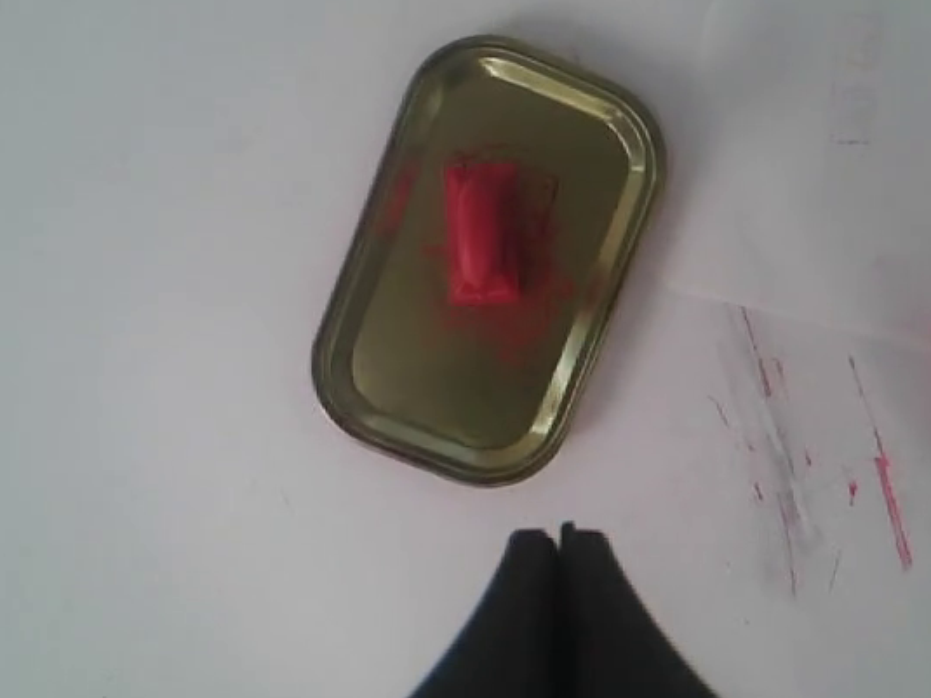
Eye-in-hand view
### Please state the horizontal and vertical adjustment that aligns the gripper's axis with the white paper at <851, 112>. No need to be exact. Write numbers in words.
ninety-nine millimetres right; fifty millimetres up

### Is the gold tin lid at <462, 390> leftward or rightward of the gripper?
left

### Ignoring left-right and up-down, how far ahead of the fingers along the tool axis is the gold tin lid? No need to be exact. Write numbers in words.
one hundred sixty millimetres

